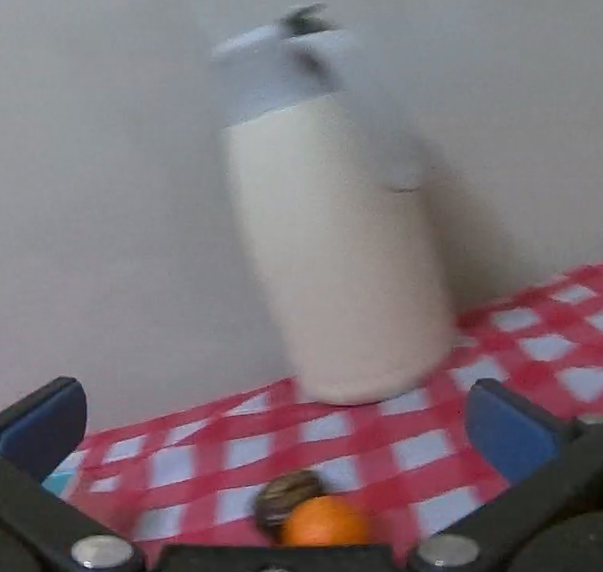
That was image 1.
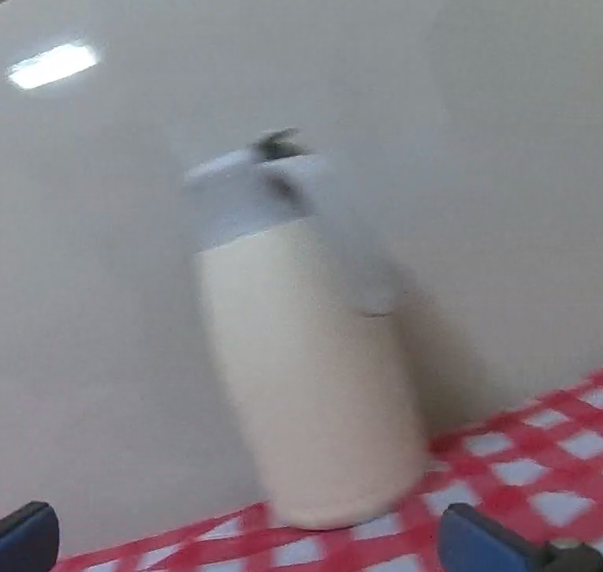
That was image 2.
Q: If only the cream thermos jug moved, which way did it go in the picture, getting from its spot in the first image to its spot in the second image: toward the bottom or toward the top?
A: toward the bottom
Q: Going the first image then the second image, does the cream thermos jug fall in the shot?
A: yes
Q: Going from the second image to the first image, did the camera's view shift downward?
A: yes
